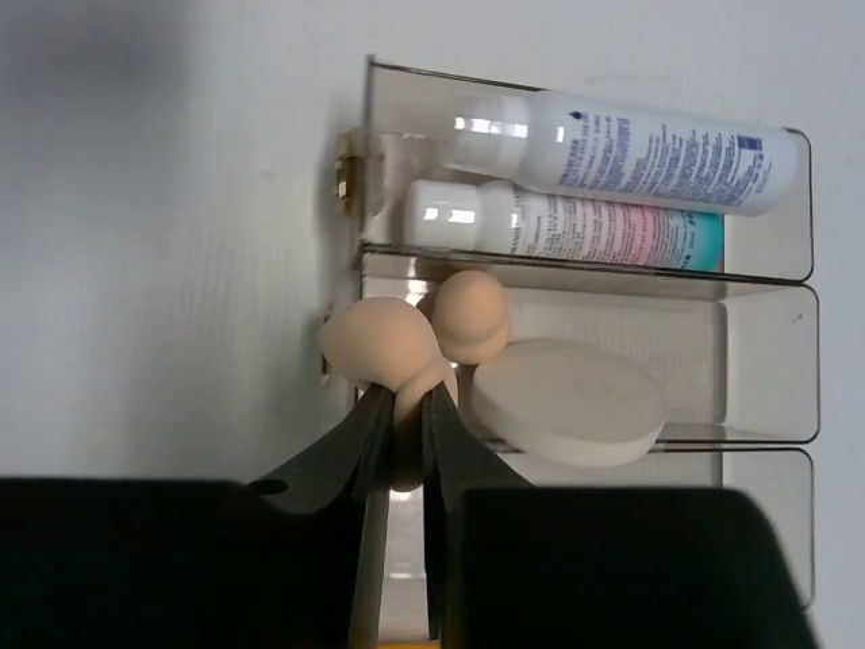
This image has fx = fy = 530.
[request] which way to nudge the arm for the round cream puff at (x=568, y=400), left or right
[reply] Right.
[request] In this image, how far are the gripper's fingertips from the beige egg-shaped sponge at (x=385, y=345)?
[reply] 22 mm.
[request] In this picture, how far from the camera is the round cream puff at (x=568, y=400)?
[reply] 232 mm.
